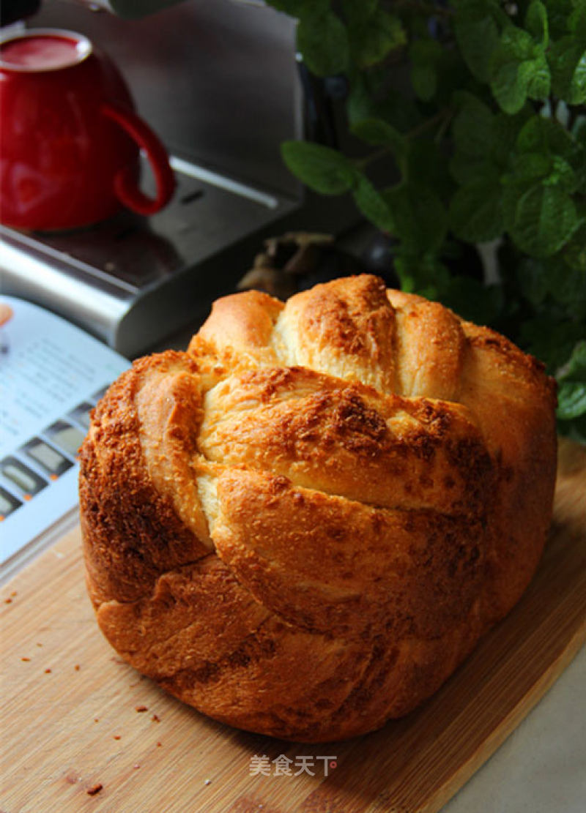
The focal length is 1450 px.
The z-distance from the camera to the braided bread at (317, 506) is 49 cm.
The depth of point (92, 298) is 70 cm.
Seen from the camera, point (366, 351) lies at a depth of 53 cm.
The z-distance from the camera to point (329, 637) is 50 cm.
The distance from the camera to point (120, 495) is 51 cm.
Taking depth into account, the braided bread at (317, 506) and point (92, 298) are 25 cm apart.
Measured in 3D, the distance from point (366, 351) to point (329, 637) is 10 cm.
